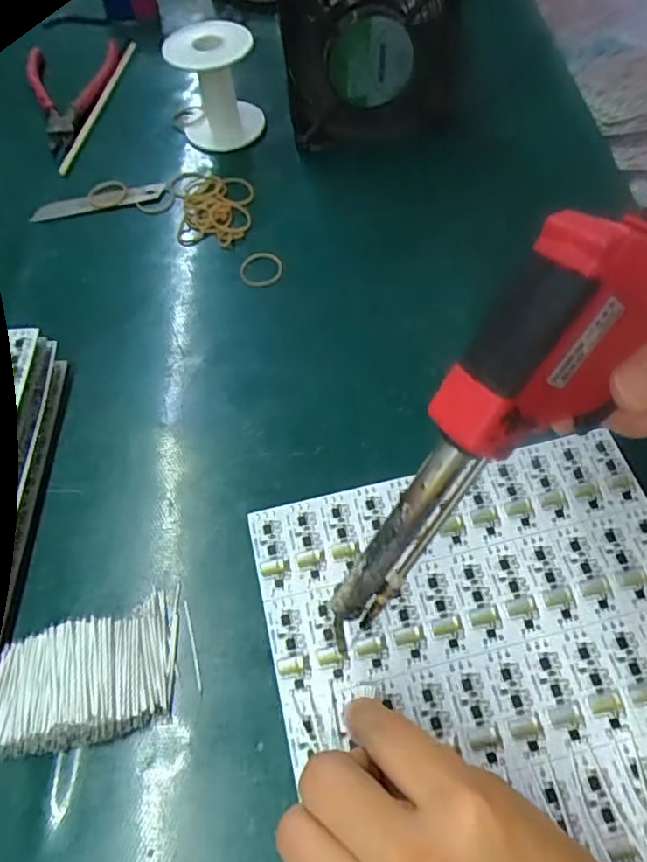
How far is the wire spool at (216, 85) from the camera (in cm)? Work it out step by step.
Opposite edges: (201, 21), (234, 151)
Real size across the view ≈ 10.4 cm
Apparent size = √((234 - 201)² + (151 - 21)²) = 134 px
Focal length ≈ 590 px
Distance = focal length × real size / apparent size = 590 × 10.4 / 134 = 45.8 cm
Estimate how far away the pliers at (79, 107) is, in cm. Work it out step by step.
Opposite edges: (115, 39), (54, 155)
Real size across the view ≈ 11.3 cm
Apparent size = √((115 - 54)² + (155 - 39)²) = 131 px
Distance = focal length × real size / apparent size = 590 × 11.3 / 131 = 50.9 cm
